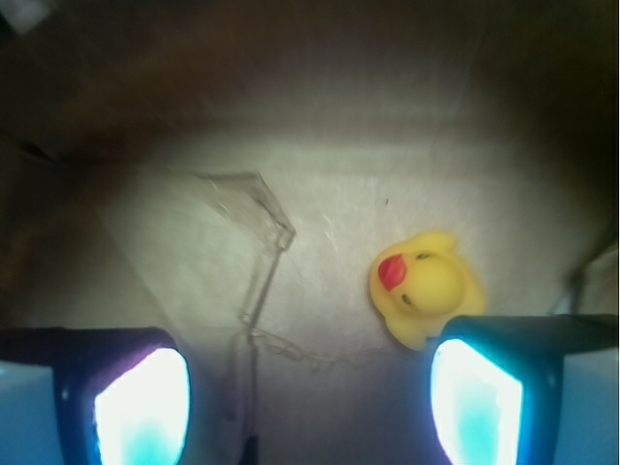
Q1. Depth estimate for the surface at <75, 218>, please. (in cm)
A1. 11.9 cm

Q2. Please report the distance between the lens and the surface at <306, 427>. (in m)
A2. 0.098 m

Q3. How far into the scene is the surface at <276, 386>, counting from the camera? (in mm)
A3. 101 mm

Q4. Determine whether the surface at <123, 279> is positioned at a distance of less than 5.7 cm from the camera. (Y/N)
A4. N

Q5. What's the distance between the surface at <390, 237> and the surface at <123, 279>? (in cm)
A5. 9.6 cm

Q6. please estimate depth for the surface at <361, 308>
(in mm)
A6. 105 mm

